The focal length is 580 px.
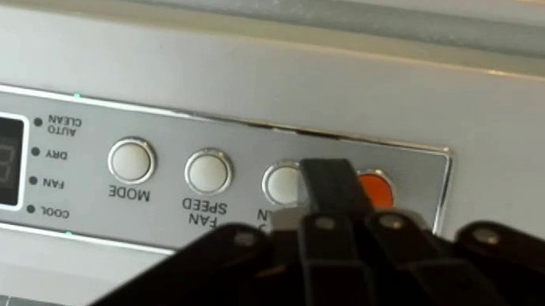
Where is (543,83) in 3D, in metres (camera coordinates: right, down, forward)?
(0.084, -0.022, 0.188)

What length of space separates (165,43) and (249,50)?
2.7 centimetres

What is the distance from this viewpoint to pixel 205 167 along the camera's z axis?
18.9cm

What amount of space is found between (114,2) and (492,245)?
0.137 metres

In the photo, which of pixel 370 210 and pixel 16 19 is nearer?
pixel 370 210

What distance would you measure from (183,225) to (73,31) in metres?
0.074

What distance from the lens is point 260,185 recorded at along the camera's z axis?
192mm

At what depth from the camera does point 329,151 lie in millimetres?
191

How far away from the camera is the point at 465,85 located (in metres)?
0.187

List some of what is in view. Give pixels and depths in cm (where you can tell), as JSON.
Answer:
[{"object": "white button", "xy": [280, 184], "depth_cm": 19.1}, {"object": "orange button", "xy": [378, 189]}, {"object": "FAN SPEED button", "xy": [209, 172], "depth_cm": 19.0}, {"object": "MODE button", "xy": [132, 162], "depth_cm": 18.8}]

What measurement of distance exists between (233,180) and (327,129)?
0.035m

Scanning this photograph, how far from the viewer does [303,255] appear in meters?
0.116

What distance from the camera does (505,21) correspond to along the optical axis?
0.193 metres

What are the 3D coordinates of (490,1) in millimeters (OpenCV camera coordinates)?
(69, -49, 189)

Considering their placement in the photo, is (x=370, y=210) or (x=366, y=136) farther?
(x=366, y=136)

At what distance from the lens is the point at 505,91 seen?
0.188m

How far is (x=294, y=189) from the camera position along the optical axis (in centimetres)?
19.1
